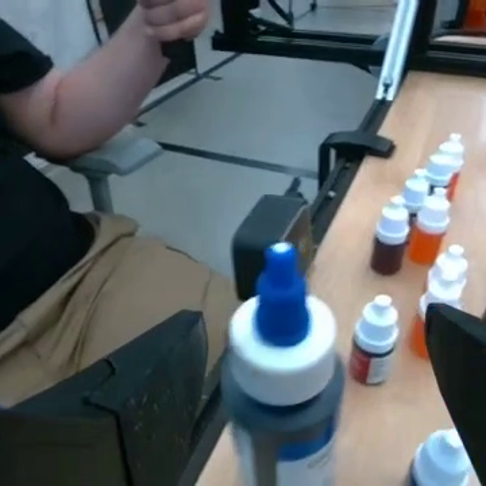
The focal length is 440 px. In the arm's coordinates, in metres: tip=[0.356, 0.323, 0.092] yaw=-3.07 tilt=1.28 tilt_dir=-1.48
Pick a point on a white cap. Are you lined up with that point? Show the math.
White cap: at (377, 330)
Going straight down, the gripper lands at: (318, 320)
Offset right in the picture ≈ 0.029 m
Offset up in the picture ≈ 0.049 m (measured parallel to the ground, though from here the point appears below the landing spot)
Picture right, in the arm's axes = (cos(yaw), sin(yaw)) = (cos(-3.07), sin(-3.07)) = (-0.997, -0.072)
Picture up, in the arm's axes = (-sin(yaw), cos(yaw)) = (0.072, -0.997)
Move = offset right · picture right + offset up · picture up = 0.029 · (-0.997, -0.072) + 0.049 · (0.072, -0.997) = (-0.025, -0.051) m
Goal = tip + move = (0.356, 0.323) + (-0.025, -0.051) = (0.331, 0.272) m
Distance to move = √((-0.025)² + (-0.051)²) = 0.057 m
Lined up (within 0.02 m)? 0.057 ≥ 0.02, so no
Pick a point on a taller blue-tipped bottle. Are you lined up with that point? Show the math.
Taller blue-tipped bottle: at (284, 377)
Going straight down, the gripper lands at: (318, 320)
Offset right in the picture ≈ -0.009 m
Offset up in the picture ≈ -0.012 m
Picture right, in the arm's axes = (cos(yaw), sin(yaw)) = (cos(-3.07), sin(-3.07)) = (-0.997, -0.072)
Picture up, in the arm's axes = (-sin(yaw), cos(yaw)) = (0.072, -0.997)
Move = offset right · picture right + offset up · picture up = -0.009 · (-0.997, -0.072) + (-0.012) · (0.072, -0.997) = (0.008, 0.013) m
Goal = tip + move = (0.356, 0.323) + (0.008, 0.013) = (0.364, 0.336) m
Distance to move = √(0.008² + 0.013²) = 0.015 m
Lined up (within 0.02 m)? 0.015 < 0.02, so yes
